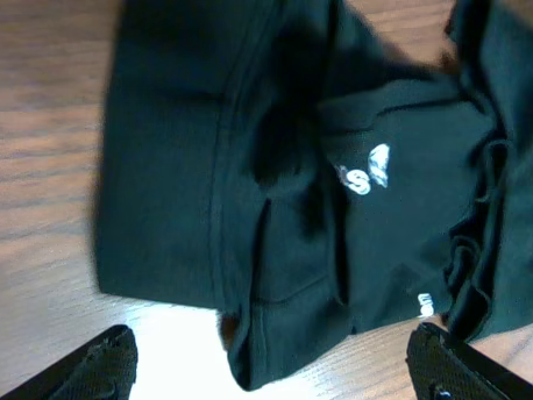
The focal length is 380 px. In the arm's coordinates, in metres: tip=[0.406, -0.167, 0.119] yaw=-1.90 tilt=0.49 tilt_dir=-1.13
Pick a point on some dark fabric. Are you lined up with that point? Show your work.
Dark fabric: at (347, 192)
Going straight down, the gripper lands at: (195, 249)
Gap right in the image ≈ 0.056 m
Gap up in the image ≈ 0.033 m
Image right, in the arm's axes = (cos(yaw), sin(yaw)) = (cos(-1.90), sin(-1.90)) = (-0.323, -0.946)
Image up, in the arm's axes = (-sin(yaw), cos(yaw)) = (0.946, -0.323)
Move = gap right × image right + gap up × image up = 0.056 × (-0.323, -0.946) + 0.033 × (0.946, -0.323) = (0.013, -0.064) m
Goal = tip + move = (0.406, -0.167) + (0.013, -0.064) = (0.419, -0.231) m
Length of the move = √(0.013² + (-0.064)²) = 0.065 m
Lined up (within 0.02 m)? 0.065 ≥ 0.02, so no
